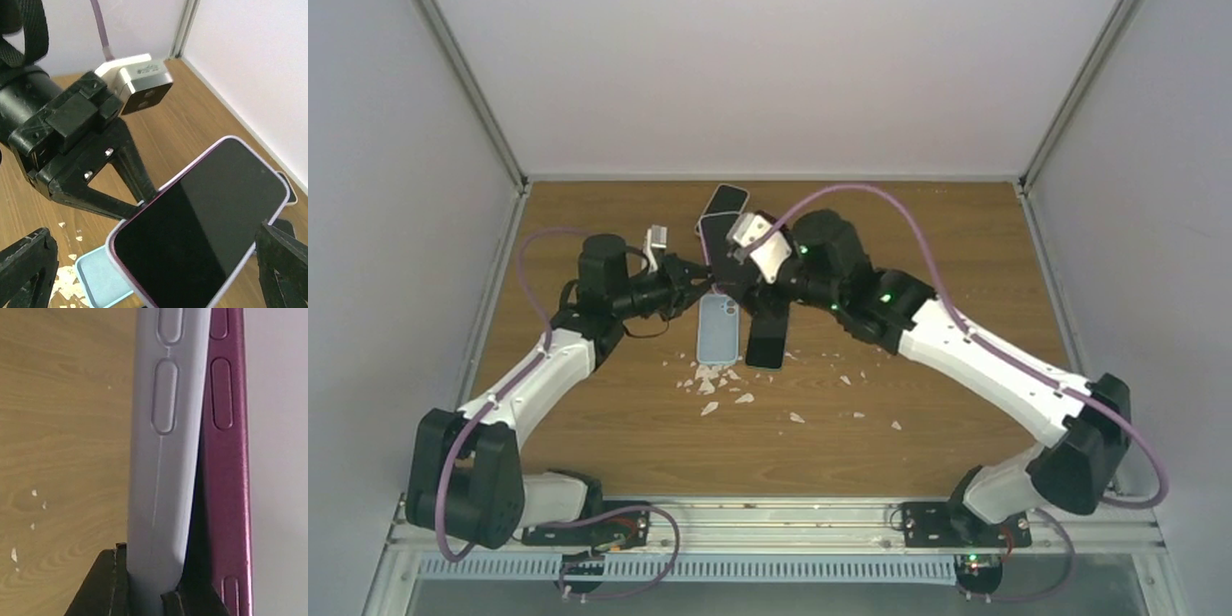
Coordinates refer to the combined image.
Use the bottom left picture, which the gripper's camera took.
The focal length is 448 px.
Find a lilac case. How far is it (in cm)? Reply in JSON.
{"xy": [165, 367], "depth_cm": 6.8}
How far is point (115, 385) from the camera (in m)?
0.635
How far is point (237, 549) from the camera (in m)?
0.082
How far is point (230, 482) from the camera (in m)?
0.082
